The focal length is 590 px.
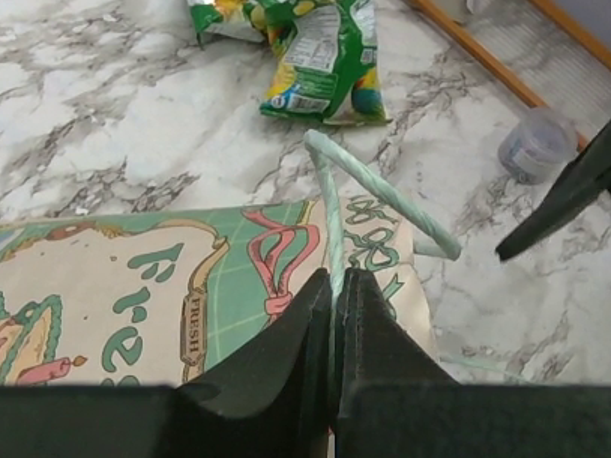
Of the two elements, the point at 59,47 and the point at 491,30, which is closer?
the point at 59,47

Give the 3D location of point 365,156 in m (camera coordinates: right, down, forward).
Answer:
(0.056, -0.067, 0.544)

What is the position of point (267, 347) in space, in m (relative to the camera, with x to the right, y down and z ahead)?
(-0.006, 0.019, 0.094)

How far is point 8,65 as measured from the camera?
1.635ft

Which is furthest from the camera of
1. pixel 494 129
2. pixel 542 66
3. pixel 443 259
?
pixel 542 66

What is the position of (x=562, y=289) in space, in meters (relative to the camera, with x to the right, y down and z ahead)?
(0.237, 0.056, 0.524)

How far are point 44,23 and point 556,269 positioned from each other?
511mm

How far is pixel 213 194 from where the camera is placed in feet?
1.592

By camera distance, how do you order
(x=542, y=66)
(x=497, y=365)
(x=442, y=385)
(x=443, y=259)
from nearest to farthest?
(x=442, y=385) → (x=497, y=365) → (x=443, y=259) → (x=542, y=66)

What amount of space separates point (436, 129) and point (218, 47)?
0.746ft

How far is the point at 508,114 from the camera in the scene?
622 millimetres

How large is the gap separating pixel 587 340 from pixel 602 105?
31.9cm

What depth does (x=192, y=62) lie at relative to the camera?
0.548 metres

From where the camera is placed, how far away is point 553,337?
49.5 centimetres

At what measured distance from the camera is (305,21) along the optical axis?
1.697ft

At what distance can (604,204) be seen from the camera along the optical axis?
23.30 inches

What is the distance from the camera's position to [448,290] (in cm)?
49.3

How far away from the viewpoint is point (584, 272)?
0.539 metres

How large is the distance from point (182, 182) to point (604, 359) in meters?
0.392

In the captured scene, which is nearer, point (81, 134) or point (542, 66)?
point (81, 134)

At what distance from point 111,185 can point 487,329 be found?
0.323 metres

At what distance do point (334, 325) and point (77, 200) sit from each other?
0.389m

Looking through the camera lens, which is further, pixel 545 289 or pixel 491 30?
pixel 491 30
